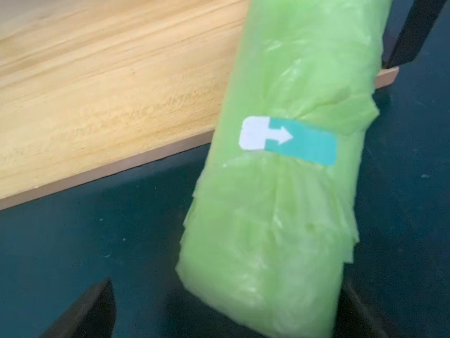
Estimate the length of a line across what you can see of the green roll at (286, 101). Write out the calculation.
Physical size ≈ 4.8 cm
Edges: (228, 85), (368, 125)
Size in pixels = √((368 − 228)² + (125 − 85)²) = 146 px
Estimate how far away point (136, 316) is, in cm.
12.1
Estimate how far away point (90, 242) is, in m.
0.14
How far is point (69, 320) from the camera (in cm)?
7.4
